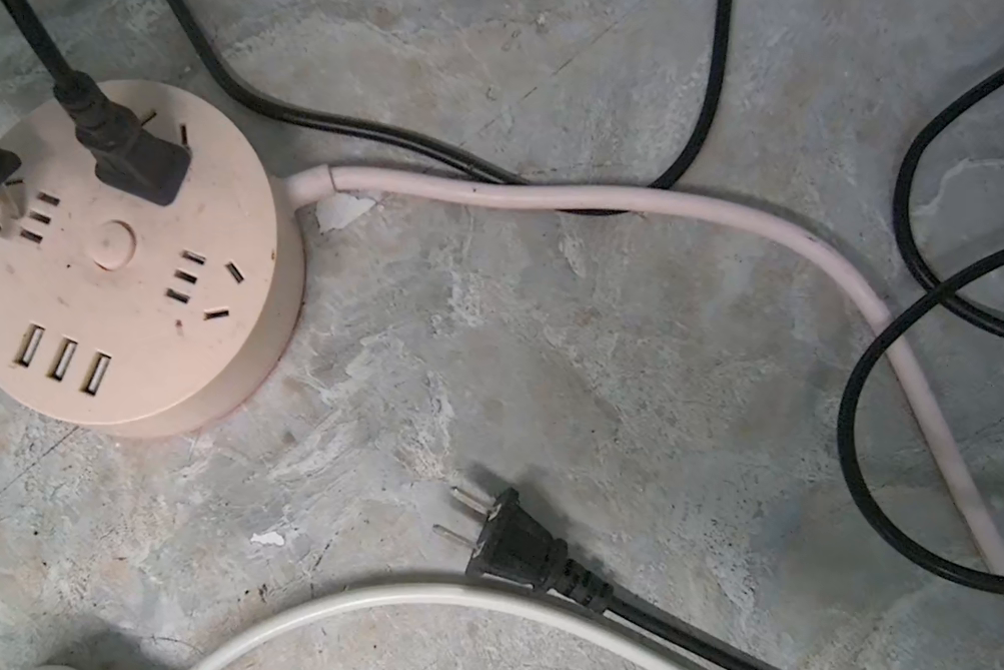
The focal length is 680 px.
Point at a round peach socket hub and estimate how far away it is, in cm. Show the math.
Position in the image: (129, 308)
Opposite edges: (53, 416), (212, 106)
Size in the image = √((212 - 53)² + (416 - 106)²) = 348 px
Actual size ≈ 10.6 cm
Depth = focal length · actual size / size in the image = 680 · 10.6 / 348 = 20.7 cm
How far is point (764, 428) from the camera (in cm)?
22.9
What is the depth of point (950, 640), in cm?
21.8
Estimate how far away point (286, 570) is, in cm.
23.0
